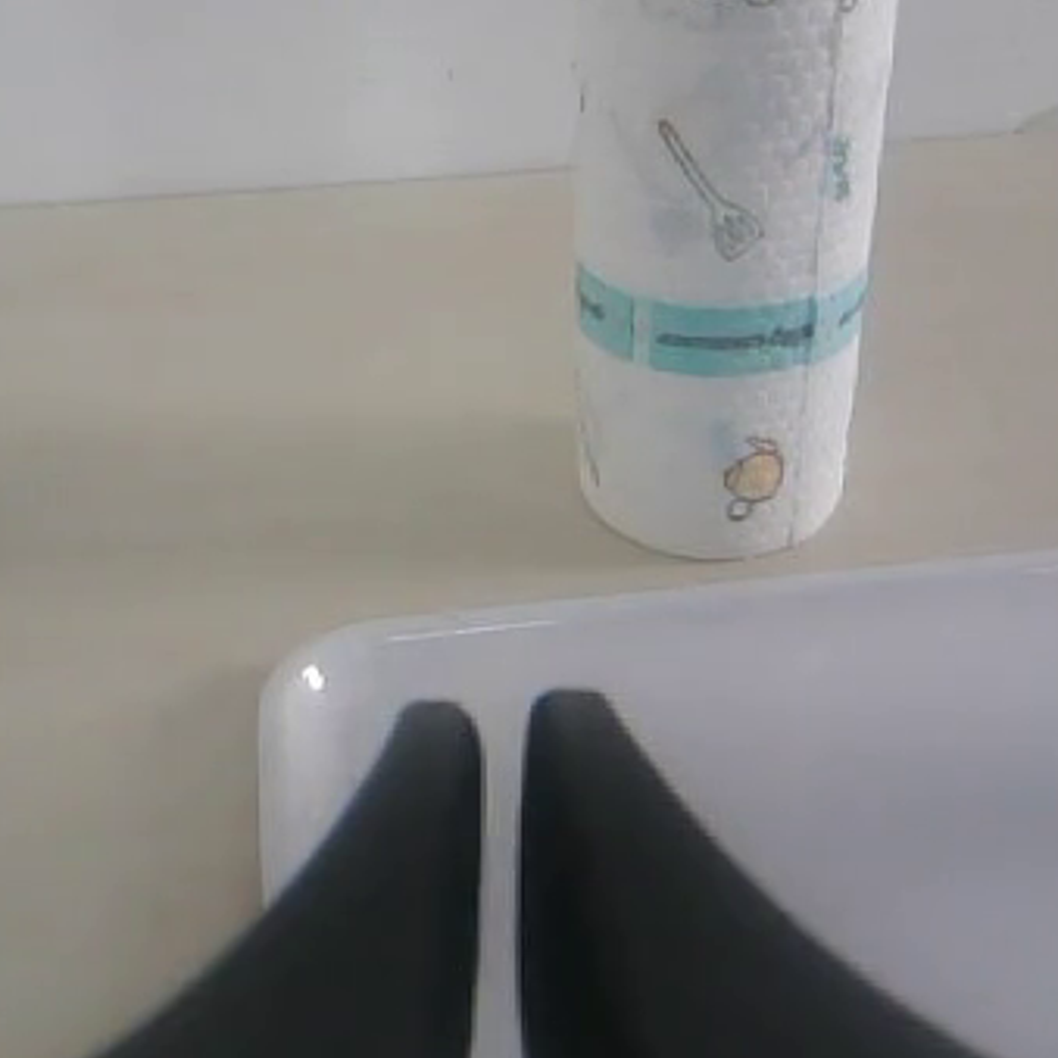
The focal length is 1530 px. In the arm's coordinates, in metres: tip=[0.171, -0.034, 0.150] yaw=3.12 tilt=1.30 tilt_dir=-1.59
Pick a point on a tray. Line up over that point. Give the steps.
Tray: pixel (1006, 822)
Where the gripper would land: below the image
Offset right in the image ≈ 0.115 m
Offset up in the image ≈ 0.164 m
Image right, in the arm's axes = (cos(yaw), sin(yaw)) = (cos(3.12), sin(3.12)) = (-1.000, 0.022)
Image up, in the arm's axes = (-sin(yaw), cos(yaw)) = (-0.022, -1.000)
Move = offset right * image right + offset up * image up = 0.115 * (-1.000, 0.022) + 0.164 * (-0.022, -1.000) = (-0.119, -0.161) m
New position = tip + move = (0.171, -0.034) + (-0.119, -0.161) = (0.052, -0.195) m
Distance to move = sqrt((-0.119)^2 + (-0.161)^2) = 0.200 m
Lined up before moving (within 0.02 m)? 0.200 >= 0.02, so no
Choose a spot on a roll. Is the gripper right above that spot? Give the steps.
Roll: pixel (731, 163)
Where the gripper would land: below the image
Offset right in the image ≈ 0.054 m
Offset up in the image ≈ 0.273 m
Image right, in the arm's axes = (cos(yaw), sin(yaw)) = (cos(3.12), sin(3.12)) = (-1.000, 0.022)
Image up, in the arm's axes = (-sin(yaw), cos(yaw)) = (-0.022, -1.000)
Move = offset right * image right + offset up * image up = 0.054 * (-1.000, 0.022) + 0.273 * (-0.022, -1.000) = (-0.060, -0.272) m
New position = tip + move = (0.171, -0.034) + (-0.060, -0.272) = (0.111, -0.306) m
Distance to move = sqrt((-0.060)^2 + (-0.272)^2) = 0.279 m
Lined up (within 0.02 m)? 0.279 >= 0.02, so no
